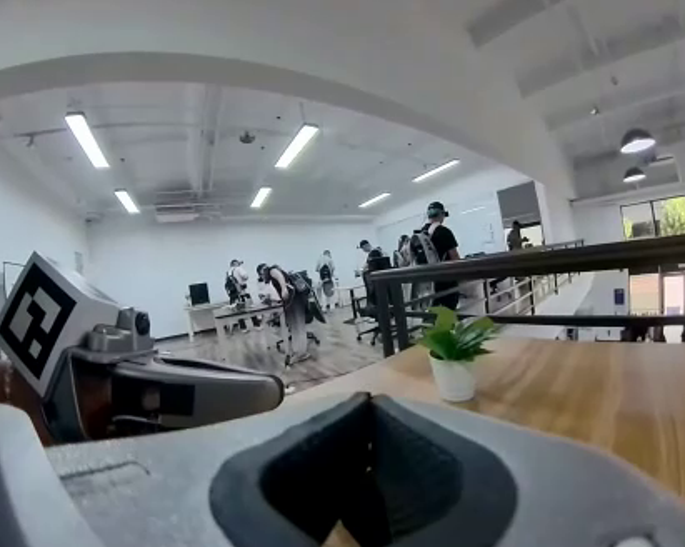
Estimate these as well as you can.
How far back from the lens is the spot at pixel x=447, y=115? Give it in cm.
That's 182.4 cm.
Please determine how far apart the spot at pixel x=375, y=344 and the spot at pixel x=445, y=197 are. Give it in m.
My estimate is 3.632 m.
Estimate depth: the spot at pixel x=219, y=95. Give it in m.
2.602 m.
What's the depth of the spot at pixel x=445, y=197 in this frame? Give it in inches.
200.6 in, roughly.
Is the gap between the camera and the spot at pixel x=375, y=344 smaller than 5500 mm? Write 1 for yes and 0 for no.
1
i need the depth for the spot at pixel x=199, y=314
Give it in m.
5.378 m.
